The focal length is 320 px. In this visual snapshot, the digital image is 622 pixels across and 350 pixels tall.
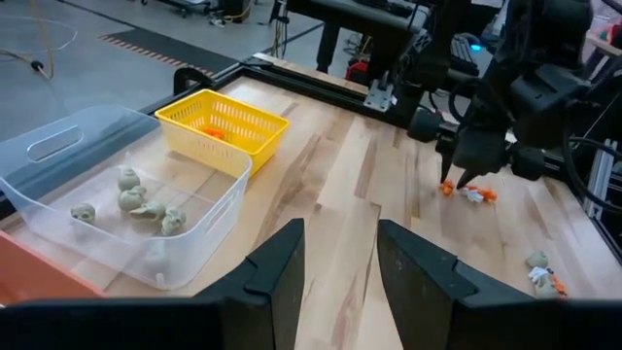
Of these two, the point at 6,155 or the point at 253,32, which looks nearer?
the point at 6,155

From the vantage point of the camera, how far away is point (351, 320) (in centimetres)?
30.1

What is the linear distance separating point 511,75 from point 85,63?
3.020 meters

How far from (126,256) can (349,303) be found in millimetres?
210

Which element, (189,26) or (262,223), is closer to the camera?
(262,223)

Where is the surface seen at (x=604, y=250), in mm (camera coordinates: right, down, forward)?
(450, 112, 482)

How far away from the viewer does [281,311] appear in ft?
0.213

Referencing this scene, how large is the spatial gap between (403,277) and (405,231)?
0.63 inches

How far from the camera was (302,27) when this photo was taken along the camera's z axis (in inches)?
164.05

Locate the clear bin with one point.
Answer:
[117,203]

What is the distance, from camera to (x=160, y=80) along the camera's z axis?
2.500 meters

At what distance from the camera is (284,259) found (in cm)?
7.4

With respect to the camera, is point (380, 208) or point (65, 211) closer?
point (65, 211)

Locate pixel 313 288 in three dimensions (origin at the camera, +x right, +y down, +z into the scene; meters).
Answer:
(0.000, 0.112, 0.321)

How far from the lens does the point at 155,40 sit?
3.113 meters

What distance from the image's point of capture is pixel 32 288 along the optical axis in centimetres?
22.3

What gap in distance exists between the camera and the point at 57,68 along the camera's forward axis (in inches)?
90.31

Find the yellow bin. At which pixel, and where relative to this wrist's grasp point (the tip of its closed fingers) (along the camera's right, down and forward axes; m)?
(222,124), offset (-0.157, -0.104, 0.393)

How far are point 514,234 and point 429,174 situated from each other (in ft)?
0.516
